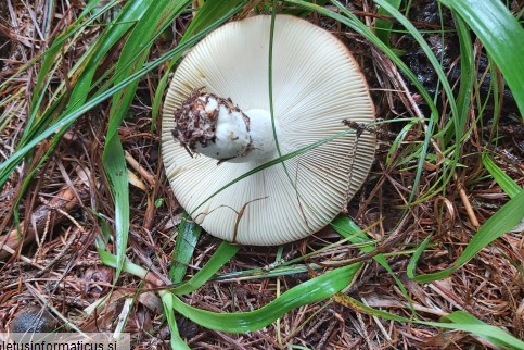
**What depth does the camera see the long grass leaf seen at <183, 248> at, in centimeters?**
37.1 cm.

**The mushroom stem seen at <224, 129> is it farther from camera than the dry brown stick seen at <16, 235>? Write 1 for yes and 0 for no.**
0

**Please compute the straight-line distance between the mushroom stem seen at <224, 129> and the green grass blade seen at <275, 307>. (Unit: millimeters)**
80 mm.

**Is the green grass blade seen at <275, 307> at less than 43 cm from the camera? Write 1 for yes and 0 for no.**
1

